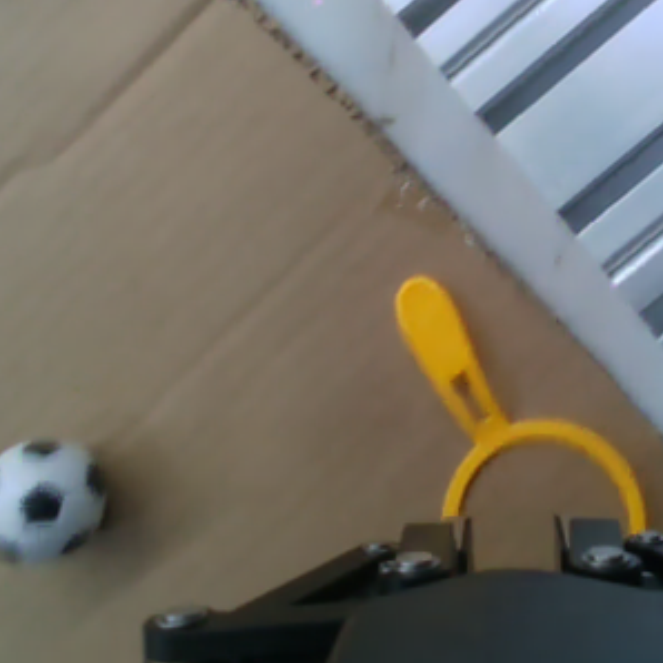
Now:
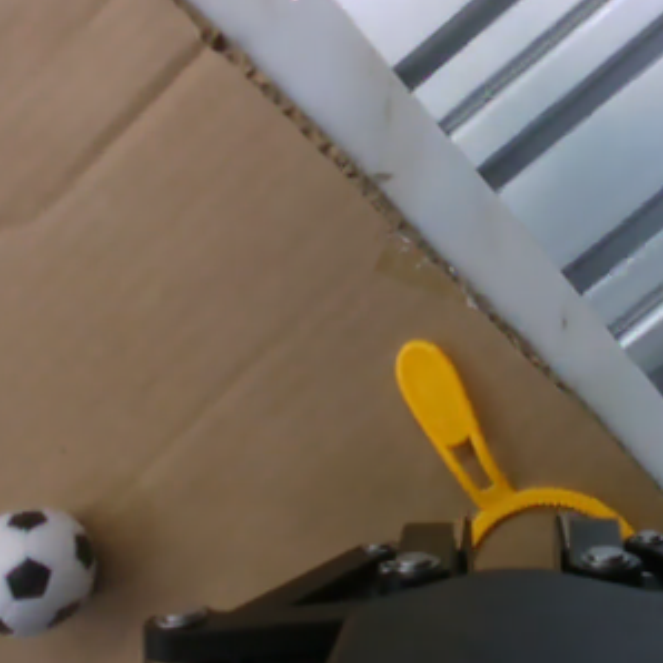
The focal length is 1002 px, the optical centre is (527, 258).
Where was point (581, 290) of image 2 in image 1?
[576, 229]
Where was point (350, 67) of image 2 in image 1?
[356, 15]
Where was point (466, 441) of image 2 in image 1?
[462, 374]
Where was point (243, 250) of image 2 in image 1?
[250, 190]
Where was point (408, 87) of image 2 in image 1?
[411, 34]
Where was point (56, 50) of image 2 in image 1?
[73, 0]
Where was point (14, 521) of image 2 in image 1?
[31, 448]
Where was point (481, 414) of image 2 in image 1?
[478, 348]
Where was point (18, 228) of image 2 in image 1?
[35, 170]
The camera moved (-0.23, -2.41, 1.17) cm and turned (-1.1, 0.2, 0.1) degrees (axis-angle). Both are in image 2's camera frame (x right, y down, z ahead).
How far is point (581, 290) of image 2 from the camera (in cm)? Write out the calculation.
Same point in image 1: (576, 229)
Lens distortion: small
Corrected for the turn = (576, 229) rotated by (1.1, -0.2, -0.1) degrees = (572, 210)
Disparity in y = 210 - 290 = -80 px
Pixels from centre = 210 - 258 = -48 px
Depth = (focal length × move down - pixels from centre × move ahead) / disparity = (1002 × (-2.41) - (-48) × 1.17) / (-80) = (-2414.82 - (-56.16)) / (-80) = -2358.66 / (-80) = 29.5 cm
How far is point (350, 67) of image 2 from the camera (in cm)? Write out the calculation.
Same point in image 1: (356, 15)
Lens distortion: small
Corrected for the turn = (356, 15) rotated by (1.1, -0.2, -0.1) degrees = (351, -5)
Disparity in y = -5 - 67 = -72 px
Pixels from centre = -5 - 258 = -263 px
Depth = (focal length × move down - pixels from centre × move ahead) / disparity = (1002 × (-2.41) - (-263) × 1.17) / (-72) = (-2414.82 - (-307.71)) / (-72) = -2107.11 / (-72) = 29.3 cm
